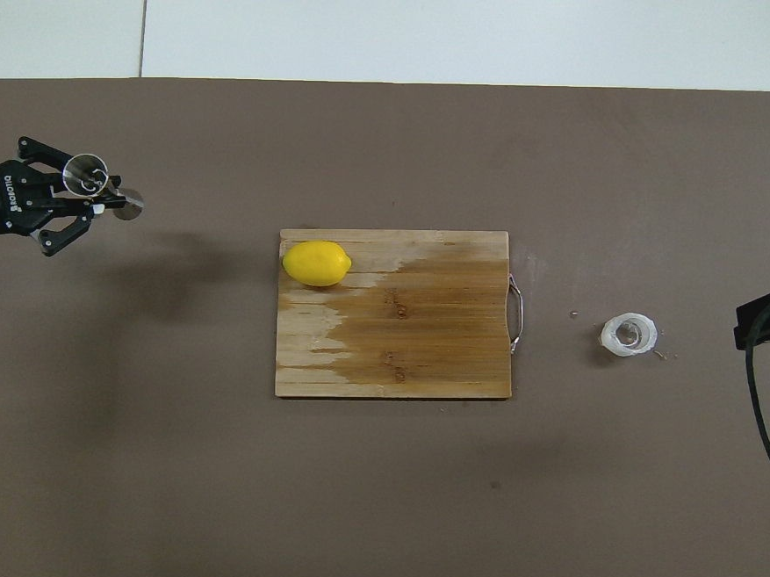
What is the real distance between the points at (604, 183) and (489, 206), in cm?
18.1
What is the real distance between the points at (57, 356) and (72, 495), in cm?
19.6
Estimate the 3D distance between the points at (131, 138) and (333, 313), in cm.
41.6
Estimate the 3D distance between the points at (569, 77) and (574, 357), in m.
0.437
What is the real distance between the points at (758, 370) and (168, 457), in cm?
85.9
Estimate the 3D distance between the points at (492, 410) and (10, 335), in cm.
70.0
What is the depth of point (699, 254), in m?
0.896
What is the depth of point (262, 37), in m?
0.939
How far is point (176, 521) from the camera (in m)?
0.838
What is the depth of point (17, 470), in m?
0.836
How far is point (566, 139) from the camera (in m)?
0.925
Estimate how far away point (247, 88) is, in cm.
92.8
